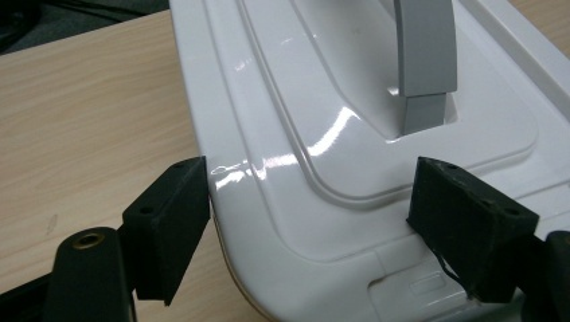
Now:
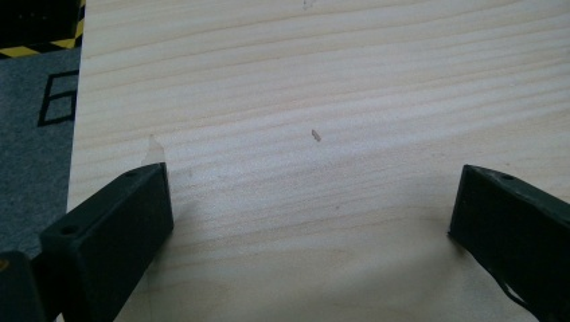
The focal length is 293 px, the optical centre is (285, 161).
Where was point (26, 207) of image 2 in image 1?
out of view
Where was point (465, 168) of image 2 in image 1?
on the gripper
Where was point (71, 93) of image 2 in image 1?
out of view
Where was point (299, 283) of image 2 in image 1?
out of view
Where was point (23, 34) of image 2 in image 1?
out of view
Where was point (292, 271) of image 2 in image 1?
out of view
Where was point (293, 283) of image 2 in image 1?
out of view
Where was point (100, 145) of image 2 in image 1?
out of view
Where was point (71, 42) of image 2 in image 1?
out of view
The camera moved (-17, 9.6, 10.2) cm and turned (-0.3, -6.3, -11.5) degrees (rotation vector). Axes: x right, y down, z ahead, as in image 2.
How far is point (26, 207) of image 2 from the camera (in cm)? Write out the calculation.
Match in image 1: out of view, so can't triangulate
Estimated depth ~ 75.0 cm
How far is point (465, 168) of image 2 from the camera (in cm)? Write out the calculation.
Match in image 1: it moves with the camera, so can't triangulate
Estimated depth ~ 7.8 cm
